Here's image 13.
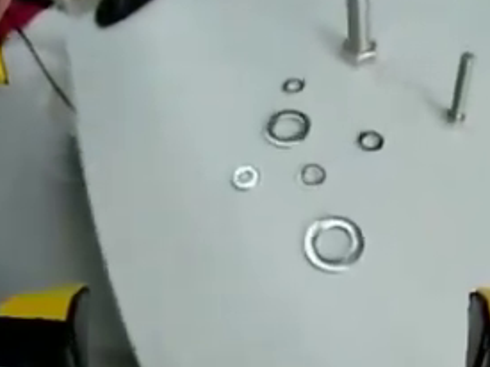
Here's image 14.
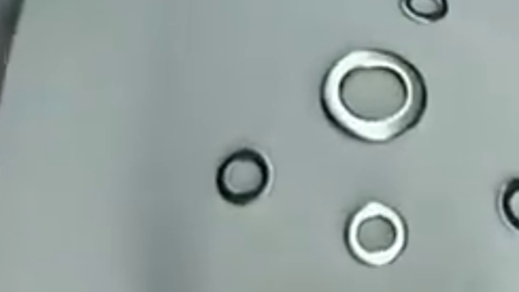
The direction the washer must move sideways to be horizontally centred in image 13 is left.
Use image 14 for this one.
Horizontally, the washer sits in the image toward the right.
